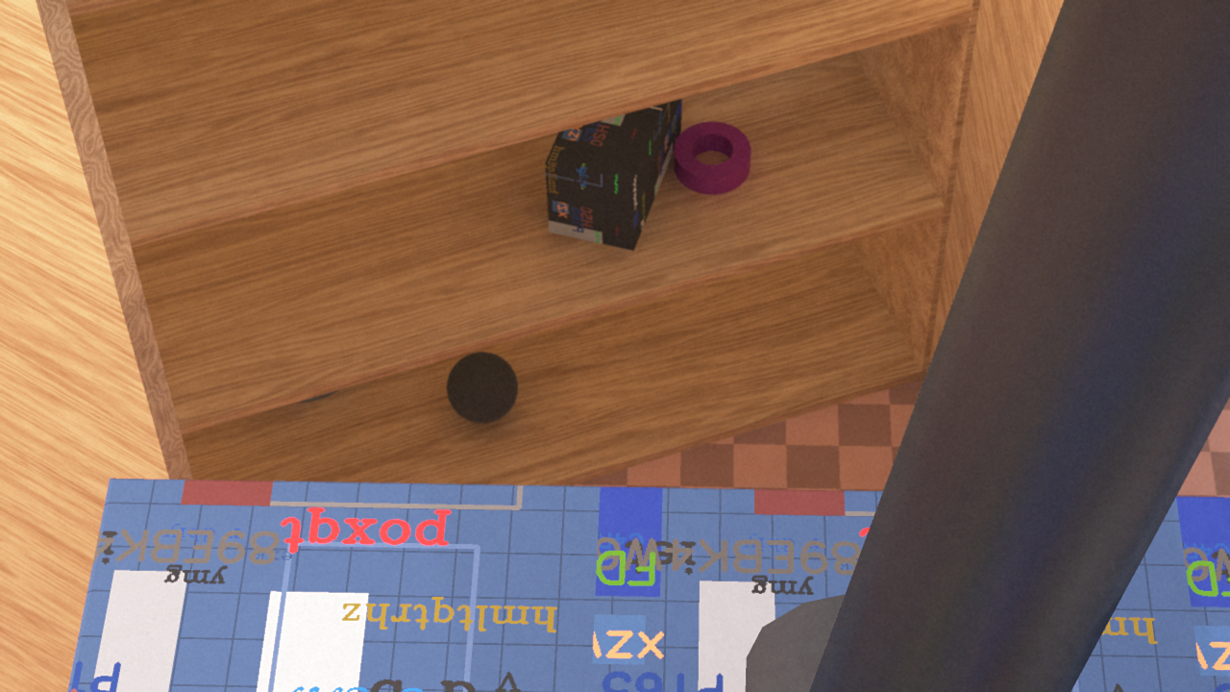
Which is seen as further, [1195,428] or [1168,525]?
[1168,525]

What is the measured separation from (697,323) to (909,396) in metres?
0.188

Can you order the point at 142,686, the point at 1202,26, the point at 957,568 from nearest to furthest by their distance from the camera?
the point at 1202,26 < the point at 957,568 < the point at 142,686

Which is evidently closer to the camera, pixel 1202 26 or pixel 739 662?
pixel 1202 26

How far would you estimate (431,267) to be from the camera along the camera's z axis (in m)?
1.800

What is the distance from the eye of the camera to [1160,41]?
1.368 feet

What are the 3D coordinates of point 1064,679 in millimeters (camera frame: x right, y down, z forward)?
(109, 81, 586)

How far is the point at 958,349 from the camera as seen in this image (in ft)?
1.679

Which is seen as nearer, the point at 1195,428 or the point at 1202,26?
the point at 1202,26

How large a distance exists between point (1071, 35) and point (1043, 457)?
0.103 metres

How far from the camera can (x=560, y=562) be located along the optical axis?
0.908 meters

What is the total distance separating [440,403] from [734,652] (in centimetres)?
111.4

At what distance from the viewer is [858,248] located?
2.061 m

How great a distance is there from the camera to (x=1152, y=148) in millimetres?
434

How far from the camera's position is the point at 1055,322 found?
1.564 feet

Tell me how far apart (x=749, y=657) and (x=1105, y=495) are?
0.219 meters

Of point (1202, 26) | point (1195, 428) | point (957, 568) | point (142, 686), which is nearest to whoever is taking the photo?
point (1202, 26)

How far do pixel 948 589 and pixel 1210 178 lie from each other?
151 mm

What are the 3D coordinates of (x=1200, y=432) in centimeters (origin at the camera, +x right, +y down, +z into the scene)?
(12.4, 1.8, 50.9)

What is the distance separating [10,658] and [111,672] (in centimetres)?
67.0

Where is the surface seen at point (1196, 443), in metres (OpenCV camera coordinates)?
(0.124, 0.021, 0.514)

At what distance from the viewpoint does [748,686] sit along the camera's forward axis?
2.315ft

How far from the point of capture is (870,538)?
0.584 meters
